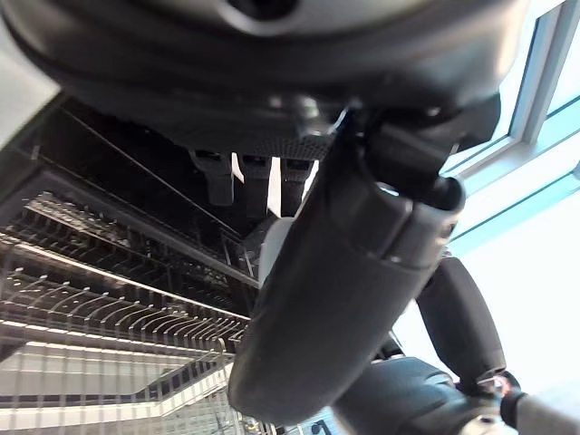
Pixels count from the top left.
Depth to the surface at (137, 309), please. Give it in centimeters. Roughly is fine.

37 cm

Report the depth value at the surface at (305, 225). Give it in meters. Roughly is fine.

0.06 m

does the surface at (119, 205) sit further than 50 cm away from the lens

nope

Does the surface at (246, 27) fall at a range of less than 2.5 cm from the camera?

nope

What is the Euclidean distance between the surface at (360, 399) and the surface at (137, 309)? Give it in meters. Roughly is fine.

0.33 m

